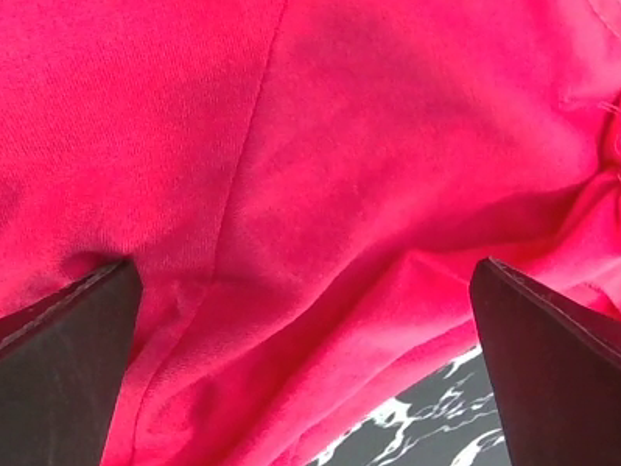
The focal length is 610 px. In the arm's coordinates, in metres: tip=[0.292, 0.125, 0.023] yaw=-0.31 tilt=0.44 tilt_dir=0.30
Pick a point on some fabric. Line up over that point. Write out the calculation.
Fabric: pixel (307, 60)
Where the gripper would land: (294, 270)
Offset right in the image ≈ 0.007 m
Offset up in the image ≈ 0.051 m
Image right, in the arm's axes = (cos(yaw), sin(yaw)) = (cos(-0.31), sin(-0.31)) = (0.952, -0.305)
Image up, in the arm's axes = (-sin(yaw), cos(yaw)) = (0.305, 0.952)
Move = offset right * image right + offset up * image up = 0.007 * (0.952, -0.305) + 0.051 * (0.305, 0.952) = (0.022, 0.046) m
New position = tip + move = (0.292, 0.125) + (0.022, 0.046) = (0.314, 0.171) m
Length of the move = sqrt(0.022^2 + 0.046^2) = 0.051 m
Lined up before the move (within 0.02 m)? 0.051 >= 0.02, so no
